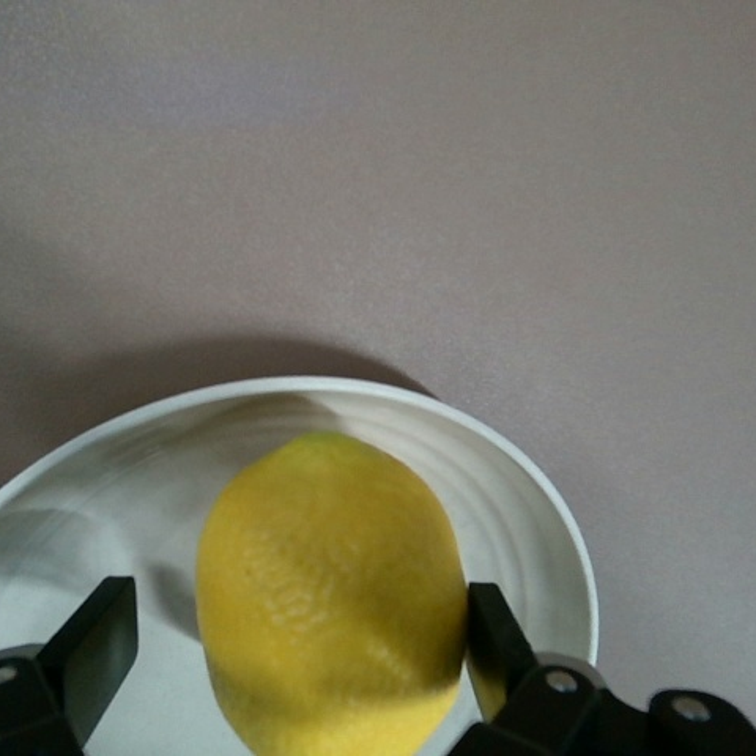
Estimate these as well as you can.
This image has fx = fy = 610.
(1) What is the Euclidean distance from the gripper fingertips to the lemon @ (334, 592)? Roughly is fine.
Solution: 5 cm
